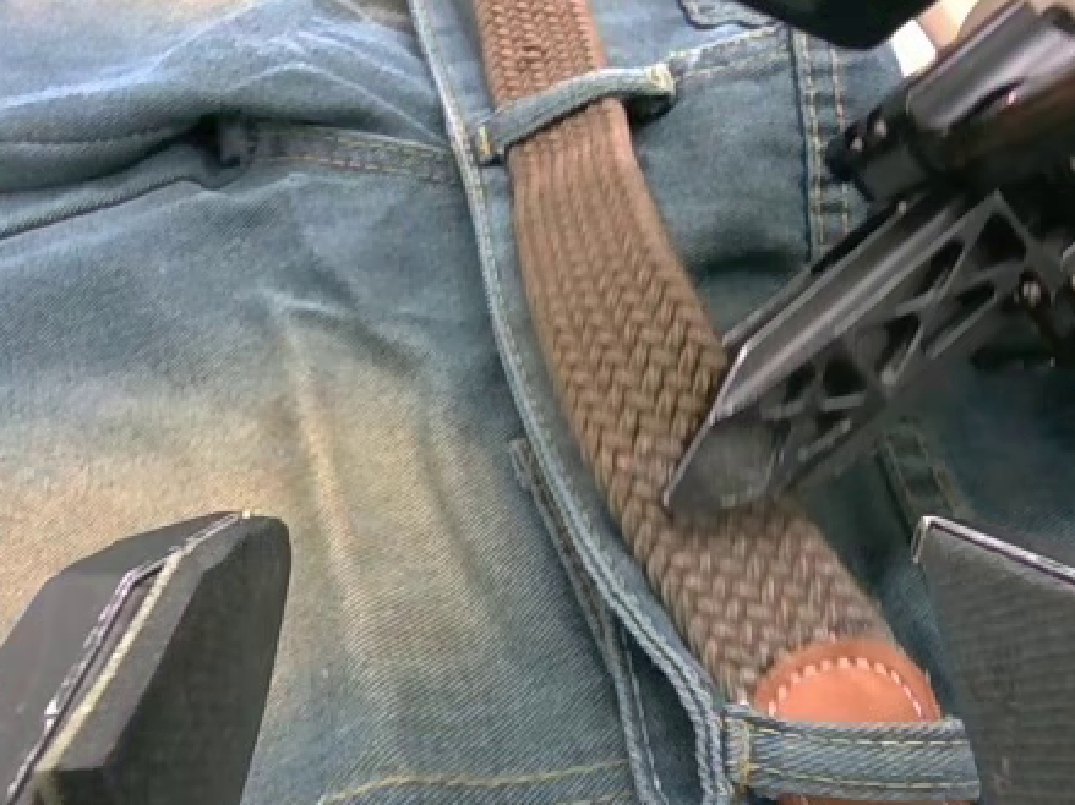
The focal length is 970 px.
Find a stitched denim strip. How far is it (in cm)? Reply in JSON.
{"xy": [647, 89], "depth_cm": 24.2}
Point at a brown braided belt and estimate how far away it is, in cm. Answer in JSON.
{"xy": [762, 603], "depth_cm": 16.6}
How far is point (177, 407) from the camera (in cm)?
21.5
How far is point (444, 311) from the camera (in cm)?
23.2
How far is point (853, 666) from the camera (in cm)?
15.8
